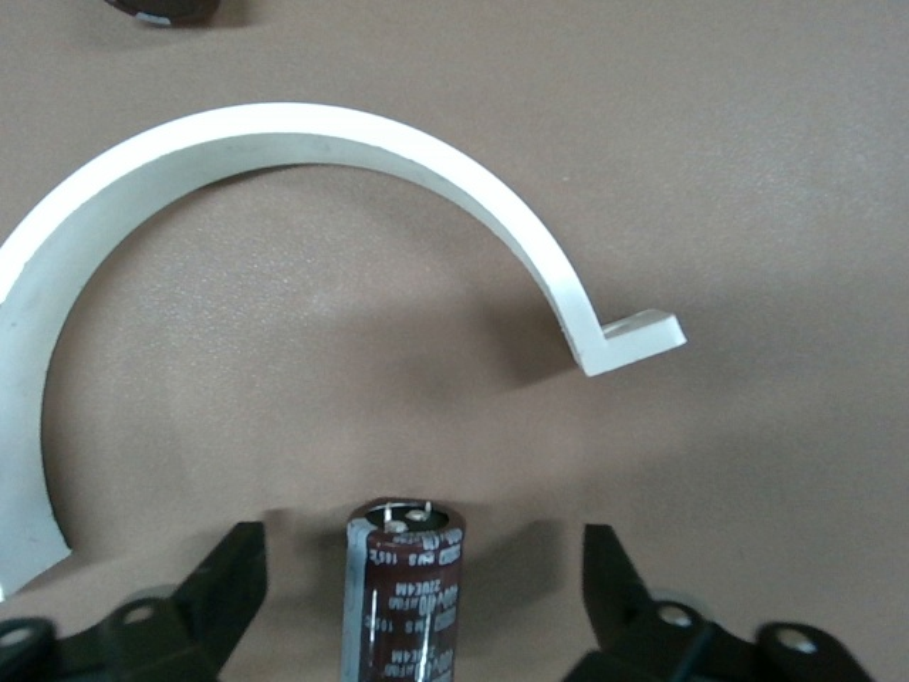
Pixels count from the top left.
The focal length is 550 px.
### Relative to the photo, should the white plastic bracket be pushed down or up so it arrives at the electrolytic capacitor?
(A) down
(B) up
A

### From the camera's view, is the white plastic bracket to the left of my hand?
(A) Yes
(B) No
A

